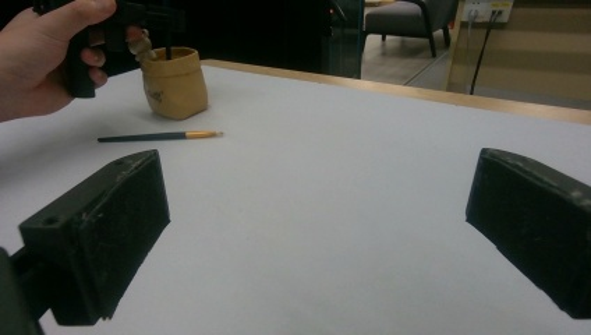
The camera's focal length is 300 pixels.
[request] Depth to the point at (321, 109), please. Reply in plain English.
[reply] Close to 39.8 cm.
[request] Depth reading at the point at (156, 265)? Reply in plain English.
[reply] Maybe 20.0 cm.
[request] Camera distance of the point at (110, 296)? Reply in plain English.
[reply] I'd say 6.7 cm.
